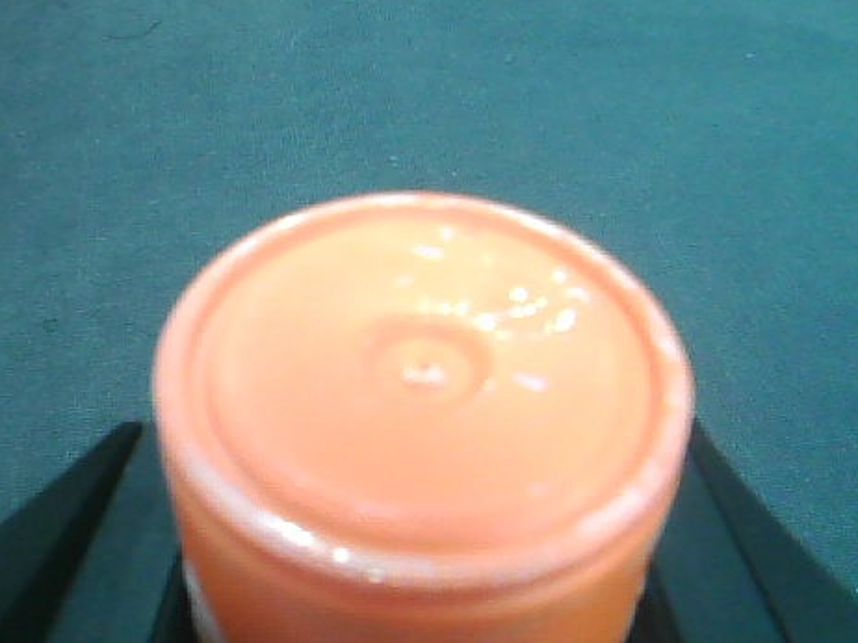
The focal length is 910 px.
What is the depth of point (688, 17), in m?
0.611
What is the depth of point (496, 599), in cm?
7.0
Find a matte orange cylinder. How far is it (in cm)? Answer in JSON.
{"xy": [424, 396], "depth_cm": 8.0}
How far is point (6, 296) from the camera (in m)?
0.503
